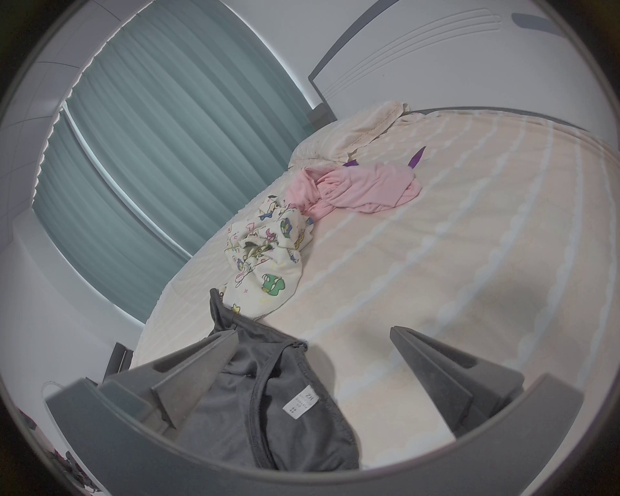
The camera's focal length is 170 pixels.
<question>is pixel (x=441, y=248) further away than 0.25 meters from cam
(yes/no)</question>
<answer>No.</answer>
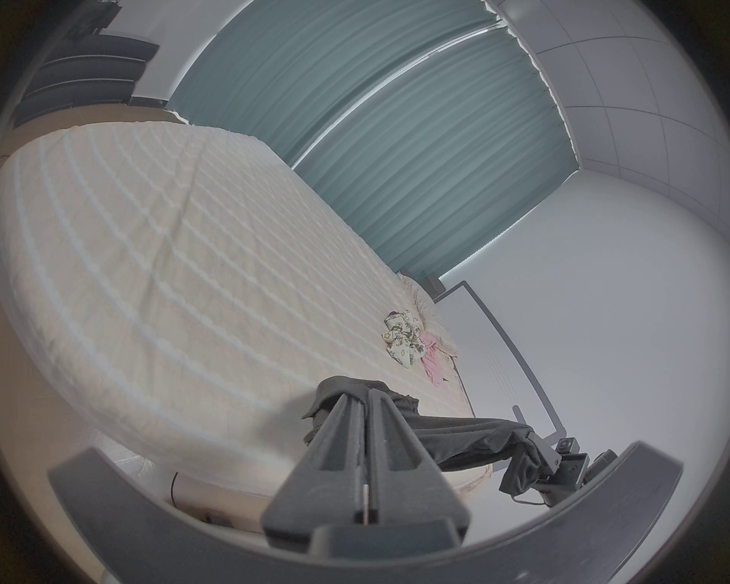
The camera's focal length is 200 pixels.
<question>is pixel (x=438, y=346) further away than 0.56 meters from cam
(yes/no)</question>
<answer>Yes.</answer>
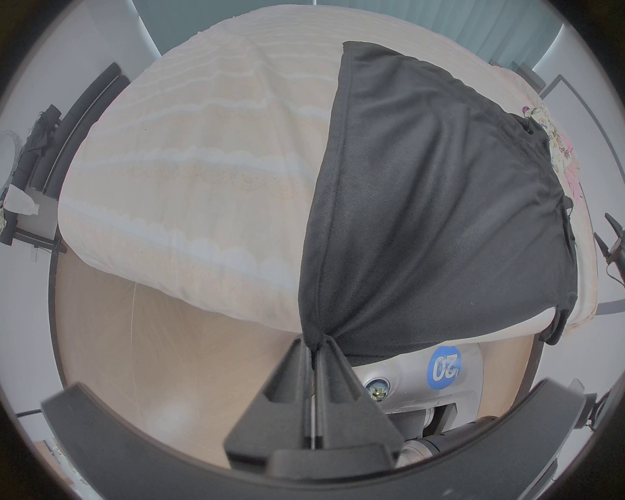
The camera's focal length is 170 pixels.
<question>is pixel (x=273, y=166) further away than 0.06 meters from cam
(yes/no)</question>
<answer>Yes.</answer>
